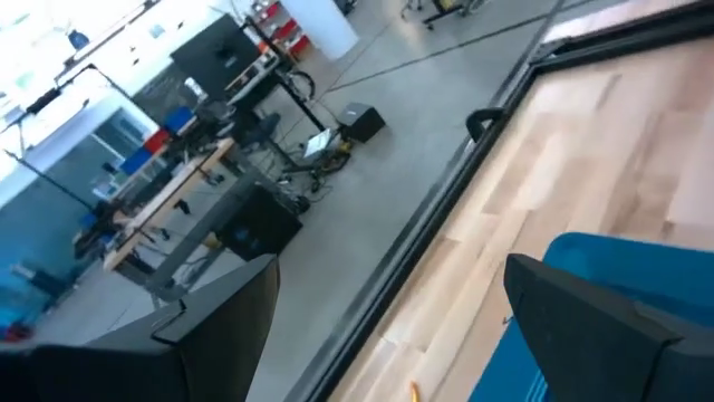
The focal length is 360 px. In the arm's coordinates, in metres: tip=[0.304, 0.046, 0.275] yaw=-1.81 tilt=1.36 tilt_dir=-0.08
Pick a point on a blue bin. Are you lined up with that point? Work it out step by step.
Blue bin: pixel (661, 274)
Spot straight below the gripper: below the picture
Offset right in the picture ≈ 0.113 m
Offset up in the picture ≈ 0.138 m
Picture right, in the arm's axes = (cos(yaw), sin(yaw)) = (cos(-1.81), sin(-1.81)) = (-0.237, -0.972)
Picture up, in the arm's axes = (-sin(yaw), cos(yaw)) = (0.972, -0.237)
Move = offset right × picture right + offset up × picture up = 0.113 × (-0.237, -0.972) + 0.138 × (0.972, -0.237) = (0.107, -0.143) m
Target = tip + move = (0.304, 0.046) + (0.107, -0.143) = (0.411, -0.097) m
Distance to move = √(0.107² + (-0.143)²) = 0.179 m
Lined up (within 0.02 m)? 0.179 ≥ 0.02, so no
